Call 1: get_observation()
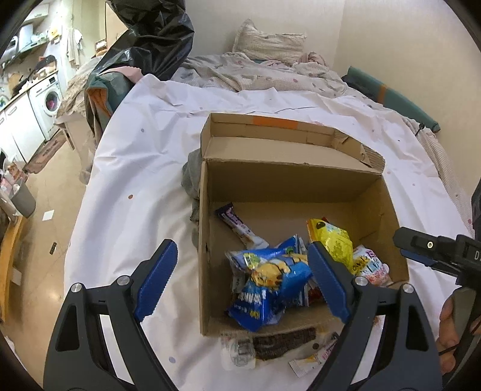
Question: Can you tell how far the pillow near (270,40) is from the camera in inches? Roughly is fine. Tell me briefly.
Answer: The depth at the pillow near (270,40) is 41in.

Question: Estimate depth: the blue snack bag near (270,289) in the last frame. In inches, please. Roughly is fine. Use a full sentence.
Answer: From where the picture was taken, the blue snack bag near (270,289) in the last frame is about 6in away.

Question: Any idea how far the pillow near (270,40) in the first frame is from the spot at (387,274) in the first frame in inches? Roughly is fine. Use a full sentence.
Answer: The straight-line distance between the pillow near (270,40) in the first frame and the spot at (387,274) in the first frame is 61in.

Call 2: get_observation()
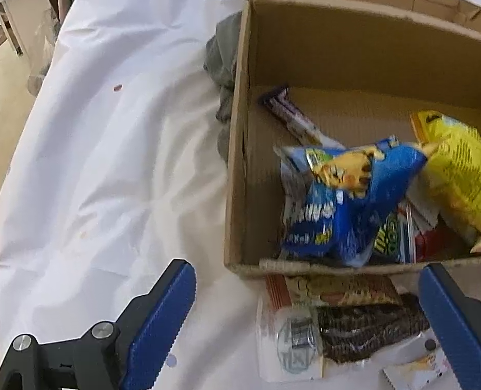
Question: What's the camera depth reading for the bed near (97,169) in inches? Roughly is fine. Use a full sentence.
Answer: From the viewpoint of this photo, the bed near (97,169) is 11in away.

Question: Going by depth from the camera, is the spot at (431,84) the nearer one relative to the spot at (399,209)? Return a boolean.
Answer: false

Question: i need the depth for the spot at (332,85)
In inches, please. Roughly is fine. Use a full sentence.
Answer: Seen from the camera, the spot at (332,85) lies at a depth of 11in.

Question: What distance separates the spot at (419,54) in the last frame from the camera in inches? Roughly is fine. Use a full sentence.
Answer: The distance between the lens and the spot at (419,54) in the last frame is 9in.

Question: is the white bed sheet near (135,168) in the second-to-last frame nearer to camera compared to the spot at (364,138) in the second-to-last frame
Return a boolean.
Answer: true

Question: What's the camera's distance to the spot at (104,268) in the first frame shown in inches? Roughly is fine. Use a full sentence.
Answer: Looking through the camera, the spot at (104,268) in the first frame shown is about 9in away.

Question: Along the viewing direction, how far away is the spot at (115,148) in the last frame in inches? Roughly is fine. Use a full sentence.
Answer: The spot at (115,148) in the last frame has a depth from the camera of 12in.

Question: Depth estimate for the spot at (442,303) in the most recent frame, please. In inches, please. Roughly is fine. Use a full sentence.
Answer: The depth of the spot at (442,303) in the most recent frame is 3in.

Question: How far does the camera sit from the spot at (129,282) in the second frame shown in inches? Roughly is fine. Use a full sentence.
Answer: Looking through the camera, the spot at (129,282) in the second frame shown is about 9in away.

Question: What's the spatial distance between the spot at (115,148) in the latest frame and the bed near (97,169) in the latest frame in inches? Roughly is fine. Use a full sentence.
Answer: Between the spot at (115,148) in the latest frame and the bed near (97,169) in the latest frame, the distance is 1in.

